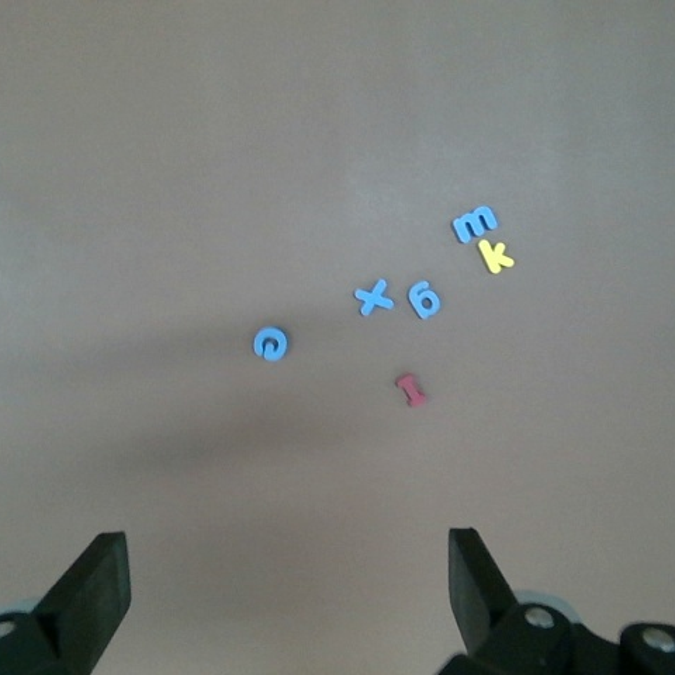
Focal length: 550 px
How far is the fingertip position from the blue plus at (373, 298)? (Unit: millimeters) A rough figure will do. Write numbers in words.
three hundred seventy-one millimetres

